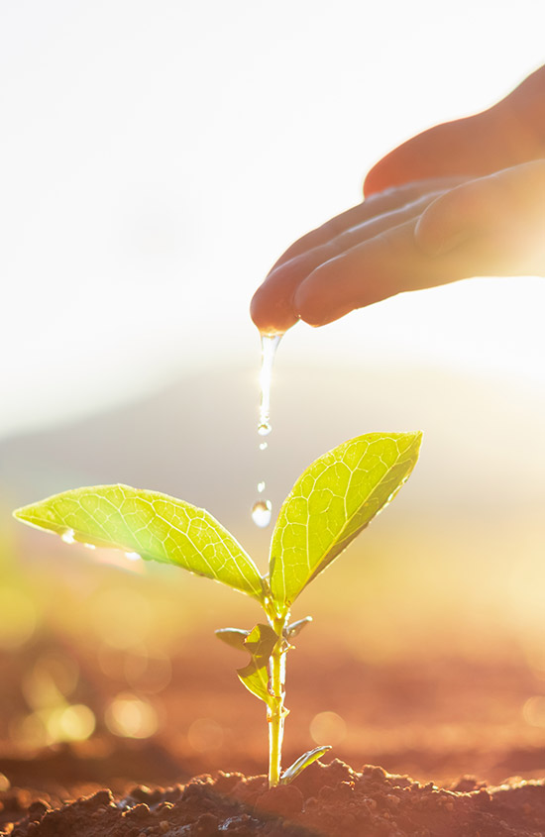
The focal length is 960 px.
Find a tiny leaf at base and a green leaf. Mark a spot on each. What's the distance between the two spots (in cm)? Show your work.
Tiny leaf at base: at (259, 661), depth ≈ 27.2 cm
Green leaf: at (149, 531), depth ≈ 27.8 cm
Offset in the image plane ≈ 4.8 cm
Depth offset = 27.8 − 27.2 = 0.6 cm
Distance = √(offset in the image plane² + depth offset²) = √(4.8² + 0.6²) = 4.8 cm
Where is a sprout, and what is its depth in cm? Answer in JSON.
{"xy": [226, 561], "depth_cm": 28.0}
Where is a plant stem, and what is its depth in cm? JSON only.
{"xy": [276, 704], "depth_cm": 27.5}
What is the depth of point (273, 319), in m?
0.317
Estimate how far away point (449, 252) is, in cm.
29.2
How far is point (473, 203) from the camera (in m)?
0.279
